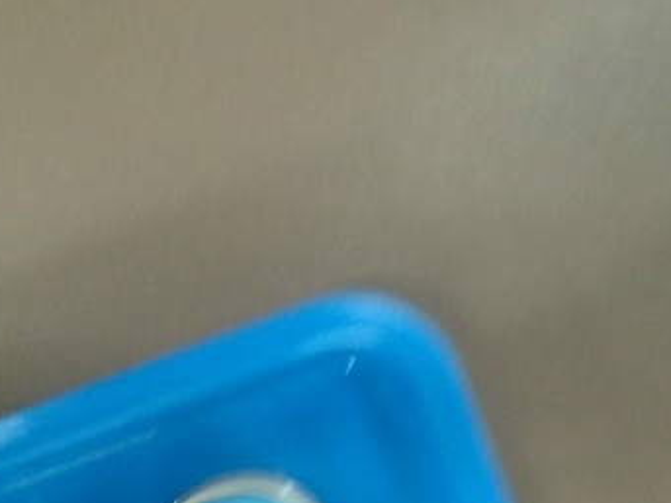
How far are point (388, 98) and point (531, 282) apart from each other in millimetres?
81

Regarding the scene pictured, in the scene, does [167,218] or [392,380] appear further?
[167,218]

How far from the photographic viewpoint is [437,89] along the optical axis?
265mm

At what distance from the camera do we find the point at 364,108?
0.26 meters

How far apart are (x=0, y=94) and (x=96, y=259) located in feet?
0.21

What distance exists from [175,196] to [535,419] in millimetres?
148

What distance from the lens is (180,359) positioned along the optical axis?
22.8cm

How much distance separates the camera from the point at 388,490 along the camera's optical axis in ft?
0.85

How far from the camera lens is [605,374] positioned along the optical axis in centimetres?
26.7

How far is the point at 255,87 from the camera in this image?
0.861ft

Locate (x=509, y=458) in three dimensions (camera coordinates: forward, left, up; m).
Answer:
(0.265, -0.062, -0.074)

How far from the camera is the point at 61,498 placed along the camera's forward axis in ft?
0.84

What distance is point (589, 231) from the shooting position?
0.27m

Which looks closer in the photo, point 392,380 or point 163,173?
point 392,380

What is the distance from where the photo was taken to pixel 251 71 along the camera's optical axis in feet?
0.86

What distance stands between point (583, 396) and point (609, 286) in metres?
0.04

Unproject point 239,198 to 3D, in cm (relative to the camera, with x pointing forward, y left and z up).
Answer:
(26.2, 3.3, 1.8)

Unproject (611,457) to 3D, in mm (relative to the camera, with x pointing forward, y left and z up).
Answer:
(267, -100, -74)

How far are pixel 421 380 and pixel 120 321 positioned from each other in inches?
4.13

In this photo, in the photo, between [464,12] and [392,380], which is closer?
[392,380]

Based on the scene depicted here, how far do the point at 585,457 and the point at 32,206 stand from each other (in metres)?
0.21
